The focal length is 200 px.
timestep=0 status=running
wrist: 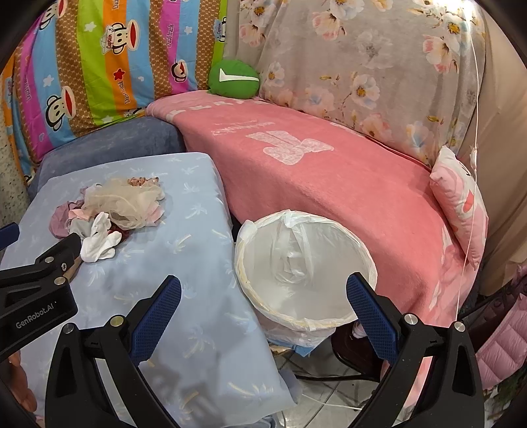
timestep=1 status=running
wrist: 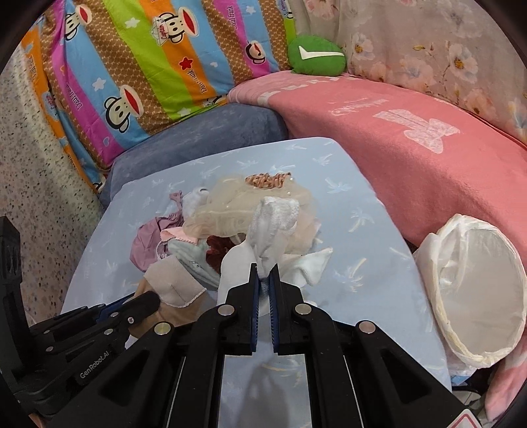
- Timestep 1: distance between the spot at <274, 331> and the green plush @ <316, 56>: 131 centimeters
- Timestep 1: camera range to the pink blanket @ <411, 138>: 34 centimeters
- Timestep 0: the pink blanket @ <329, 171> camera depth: 53 centimeters
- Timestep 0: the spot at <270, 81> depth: 107 centimeters
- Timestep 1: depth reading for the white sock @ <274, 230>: 13 centimeters
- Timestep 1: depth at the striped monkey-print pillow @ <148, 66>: 58 centimeters
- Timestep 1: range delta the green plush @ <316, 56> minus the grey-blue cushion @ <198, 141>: 21 centimeters
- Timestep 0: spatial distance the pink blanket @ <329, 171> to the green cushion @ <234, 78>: 104 centimeters
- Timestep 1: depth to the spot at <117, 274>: 30 centimeters
